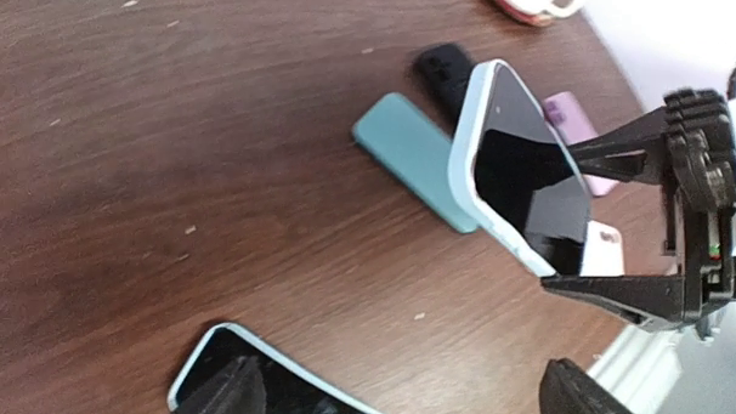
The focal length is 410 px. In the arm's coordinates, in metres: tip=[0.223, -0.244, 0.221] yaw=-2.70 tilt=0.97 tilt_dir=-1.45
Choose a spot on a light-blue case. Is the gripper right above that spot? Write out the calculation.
Light-blue case: pixel (395, 130)
Spot straight below the gripper: (283, 367)
Error right in the picture ≈ 0.082 m
Error up in the picture ≈ 0.215 m
Picture right, in the arm's axes = (cos(yaw), sin(yaw)) = (cos(-2.70), sin(-2.70)) = (-0.904, -0.427)
Picture up, in the arm's axes = (-sin(yaw), cos(yaw)) = (0.427, -0.904)
Move = error right × picture right + error up × picture up = 0.082 × (-0.904, -0.427) + 0.215 × (0.427, -0.904) = (0.018, -0.229) m
Goal = tip + move = (0.223, -0.244) + (0.018, -0.229) = (0.241, -0.473) m
Length of the move = √(0.018² + (-0.229)²) = 0.230 m
Lined up (within 0.02 m)? 0.230 ≥ 0.02, so no
